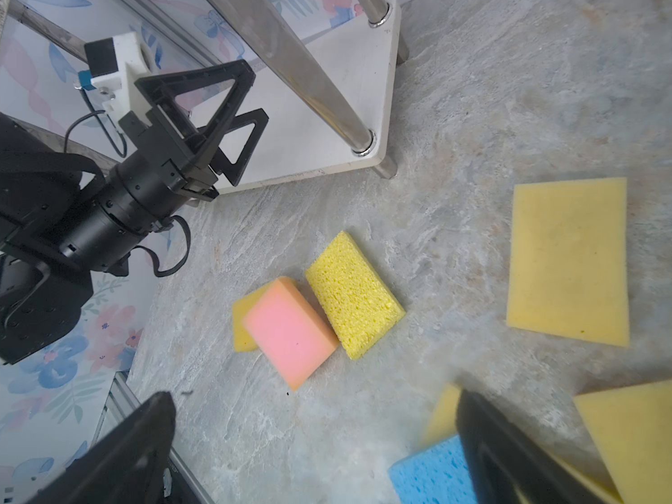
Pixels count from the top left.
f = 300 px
Which way, rightward or leftward in the camera's view, must the pale sponge at 292,334 be slid to knock into the blue sponge at 429,476?
=> rightward
From the camera's view, is it untrue that the blue sponge at 429,476 is not to the left of the pale sponge at 292,334?
=> no
